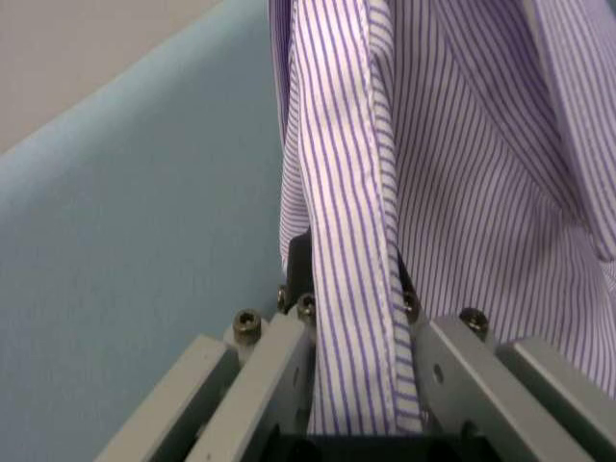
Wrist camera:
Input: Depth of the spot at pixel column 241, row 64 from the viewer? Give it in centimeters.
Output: about 51.3 cm
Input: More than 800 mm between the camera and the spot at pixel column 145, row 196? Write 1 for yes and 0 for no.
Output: 0
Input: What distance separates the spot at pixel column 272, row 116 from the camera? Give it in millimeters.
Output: about 561 mm
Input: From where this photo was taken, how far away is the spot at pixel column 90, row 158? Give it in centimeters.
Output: about 41.2 cm
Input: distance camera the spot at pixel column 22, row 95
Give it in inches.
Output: about 15.2 in
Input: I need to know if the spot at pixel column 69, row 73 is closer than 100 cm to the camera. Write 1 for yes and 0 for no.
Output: 1
